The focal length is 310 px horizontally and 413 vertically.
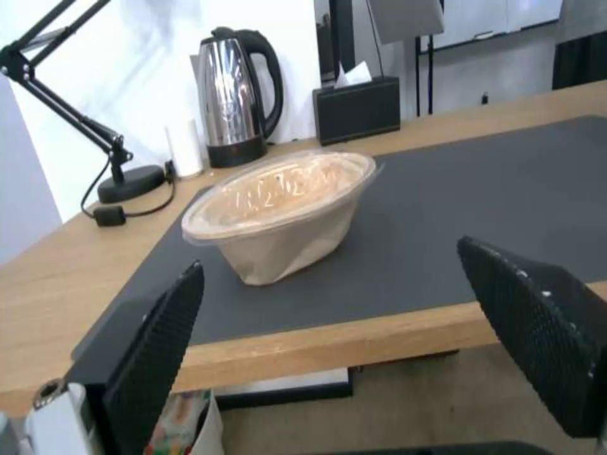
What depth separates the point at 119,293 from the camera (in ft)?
1.22

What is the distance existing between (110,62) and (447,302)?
94.7cm

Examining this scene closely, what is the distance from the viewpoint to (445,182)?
44.5 cm

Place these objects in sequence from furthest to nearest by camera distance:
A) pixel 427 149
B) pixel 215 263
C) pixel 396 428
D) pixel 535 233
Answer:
pixel 396 428 > pixel 427 149 > pixel 215 263 > pixel 535 233

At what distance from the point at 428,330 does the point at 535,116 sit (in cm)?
62.6

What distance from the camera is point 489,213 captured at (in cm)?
35.3

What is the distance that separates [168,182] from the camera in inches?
29.11

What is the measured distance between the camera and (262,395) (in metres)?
1.28

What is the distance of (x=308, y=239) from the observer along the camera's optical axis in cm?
29.3

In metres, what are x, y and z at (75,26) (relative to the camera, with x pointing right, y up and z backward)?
(-0.443, 0.296, -0.595)

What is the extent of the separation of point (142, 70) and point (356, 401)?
44.66 inches

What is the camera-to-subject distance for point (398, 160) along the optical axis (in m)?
0.56

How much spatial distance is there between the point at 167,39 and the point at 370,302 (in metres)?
0.81

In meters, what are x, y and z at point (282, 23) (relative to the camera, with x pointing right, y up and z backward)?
(-0.052, 0.402, -0.799)

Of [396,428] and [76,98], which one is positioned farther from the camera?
[396,428]

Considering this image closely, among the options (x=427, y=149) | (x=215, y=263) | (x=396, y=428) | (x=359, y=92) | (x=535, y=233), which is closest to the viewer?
(x=535, y=233)

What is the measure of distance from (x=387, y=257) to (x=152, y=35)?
2.636 ft

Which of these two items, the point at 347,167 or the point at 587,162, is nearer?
the point at 347,167

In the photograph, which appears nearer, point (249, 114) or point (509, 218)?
point (509, 218)

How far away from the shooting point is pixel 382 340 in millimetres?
234

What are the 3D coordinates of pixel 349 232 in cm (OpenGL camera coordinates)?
(5.7, -0.3, -37.5)

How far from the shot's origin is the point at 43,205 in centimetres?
90.1

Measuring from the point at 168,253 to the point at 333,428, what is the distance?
0.95 m
